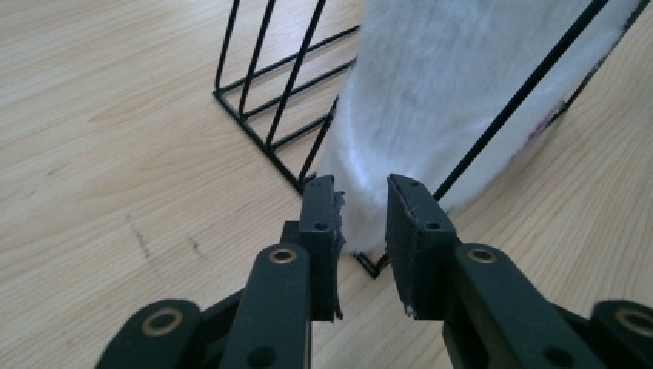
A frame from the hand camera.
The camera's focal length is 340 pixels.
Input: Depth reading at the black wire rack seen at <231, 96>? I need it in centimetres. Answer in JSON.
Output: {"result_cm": 23.1}
